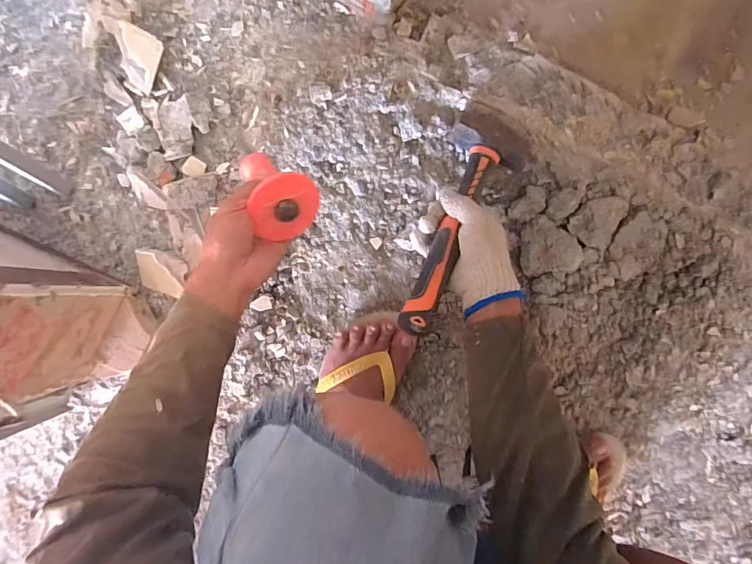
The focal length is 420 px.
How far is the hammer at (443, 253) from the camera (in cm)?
50.9
